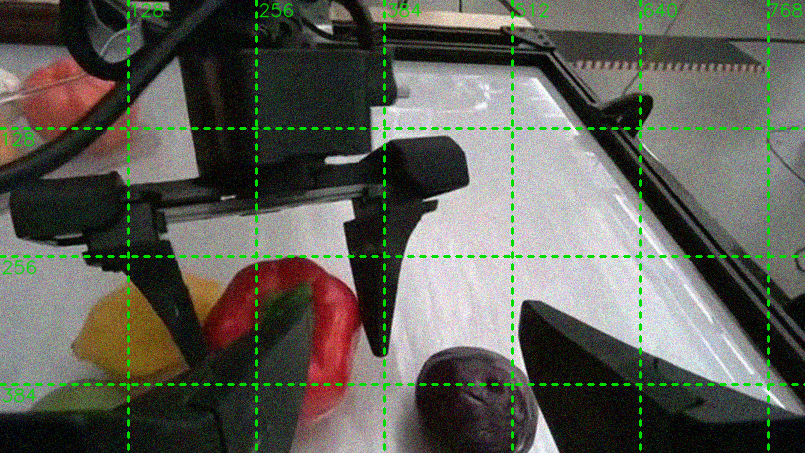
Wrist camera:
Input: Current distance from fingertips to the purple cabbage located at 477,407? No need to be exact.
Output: 118 millimetres.
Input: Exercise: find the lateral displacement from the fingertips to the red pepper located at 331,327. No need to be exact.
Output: Left by 32 millimetres.
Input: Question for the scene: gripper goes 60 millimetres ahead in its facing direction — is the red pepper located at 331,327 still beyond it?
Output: Yes.
